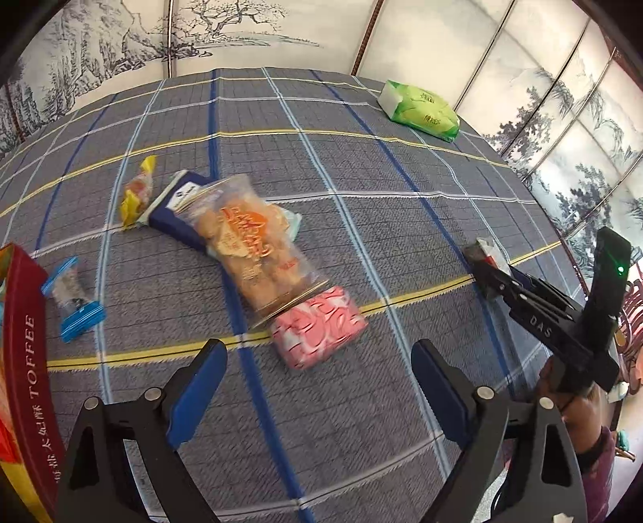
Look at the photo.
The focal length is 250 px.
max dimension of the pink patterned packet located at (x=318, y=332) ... 5 cm
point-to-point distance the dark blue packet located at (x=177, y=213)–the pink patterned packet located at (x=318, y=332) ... 13 cm
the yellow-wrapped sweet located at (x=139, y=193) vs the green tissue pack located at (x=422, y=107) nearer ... the yellow-wrapped sweet
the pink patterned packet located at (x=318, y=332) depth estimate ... 13 cm
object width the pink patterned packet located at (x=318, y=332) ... 3 cm
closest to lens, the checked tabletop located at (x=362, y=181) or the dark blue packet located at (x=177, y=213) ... the dark blue packet
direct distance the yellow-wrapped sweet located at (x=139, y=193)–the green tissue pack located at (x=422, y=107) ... 41 cm
